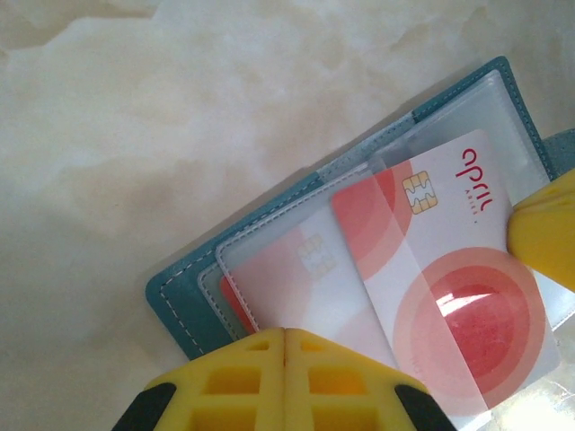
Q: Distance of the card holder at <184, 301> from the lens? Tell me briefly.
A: Maybe 9.0 cm.
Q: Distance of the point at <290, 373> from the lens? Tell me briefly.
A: Maybe 6.8 cm.
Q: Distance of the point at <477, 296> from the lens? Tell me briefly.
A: Maybe 10.9 cm.
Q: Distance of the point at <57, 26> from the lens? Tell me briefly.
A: Maybe 8.2 cm.
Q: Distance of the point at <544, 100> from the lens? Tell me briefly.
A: Maybe 16.0 cm.
